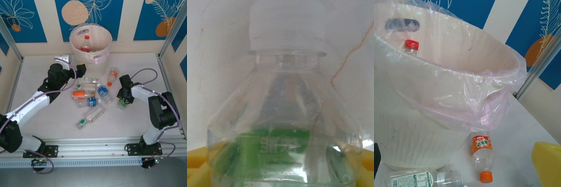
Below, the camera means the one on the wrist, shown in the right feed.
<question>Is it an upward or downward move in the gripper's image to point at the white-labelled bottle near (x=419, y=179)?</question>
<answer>down</answer>
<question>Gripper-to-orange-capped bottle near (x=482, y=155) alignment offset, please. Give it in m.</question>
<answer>right 0.072 meters and down 0.242 meters</answer>
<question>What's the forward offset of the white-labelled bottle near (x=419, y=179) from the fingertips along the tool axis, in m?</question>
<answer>0.122 meters</answer>
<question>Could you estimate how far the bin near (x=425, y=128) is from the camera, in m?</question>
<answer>0.231 meters</answer>
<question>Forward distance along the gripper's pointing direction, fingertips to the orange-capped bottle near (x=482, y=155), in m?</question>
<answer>0.215 meters</answer>
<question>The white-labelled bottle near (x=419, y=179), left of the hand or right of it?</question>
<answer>left</answer>
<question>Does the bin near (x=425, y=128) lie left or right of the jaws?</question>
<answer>left</answer>
